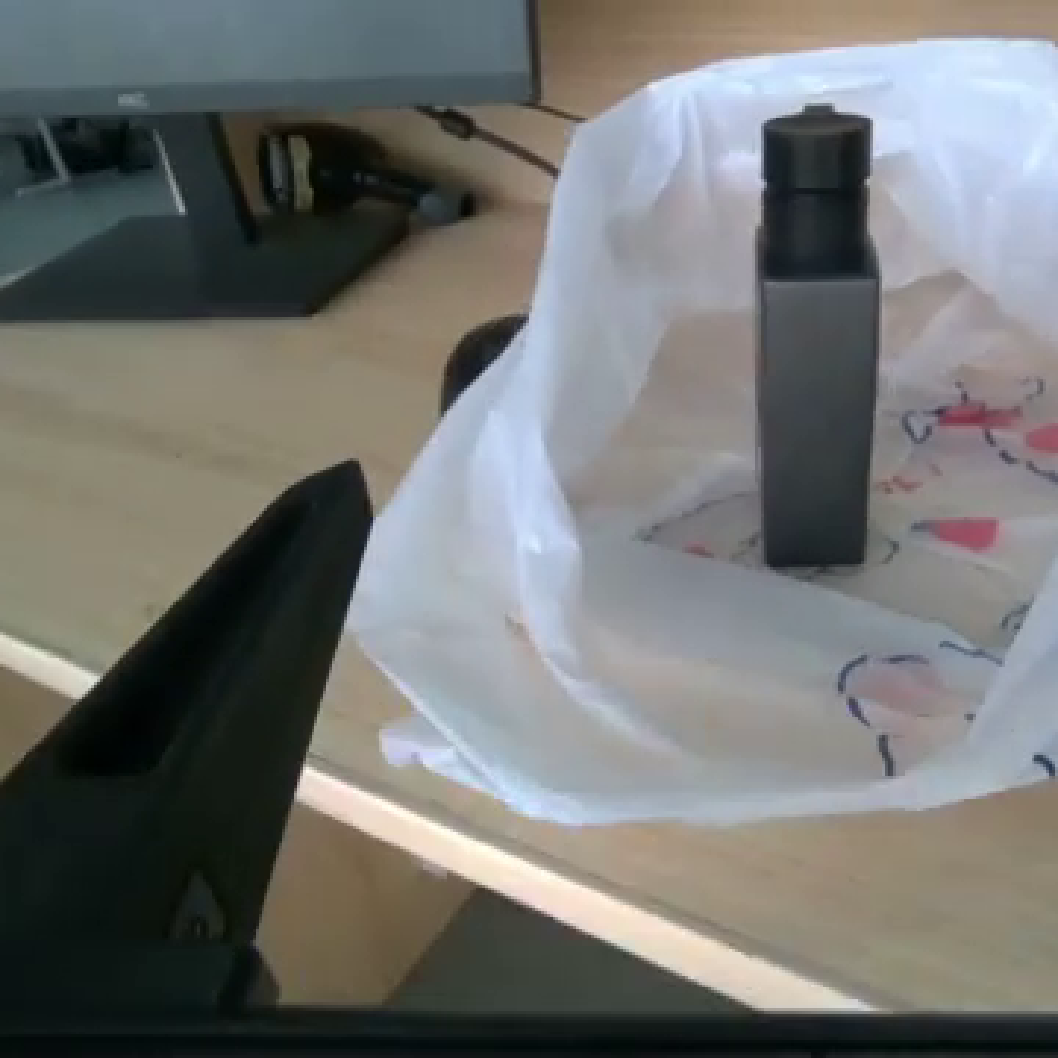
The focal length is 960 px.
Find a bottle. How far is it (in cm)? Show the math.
Pixel: (815, 351)
Edges: (813, 566), (823, 108)
Size in the image = sqrt((823 - 813)**2 + (566 - 108)**2) = 458 px
Real size ~ 14.2 cm
Depth = focal length * real size / size in the image = 960 * 14.2 / 458 = 29.8 cm
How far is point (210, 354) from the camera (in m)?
0.53
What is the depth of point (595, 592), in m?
0.29
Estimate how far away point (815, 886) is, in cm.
22.8
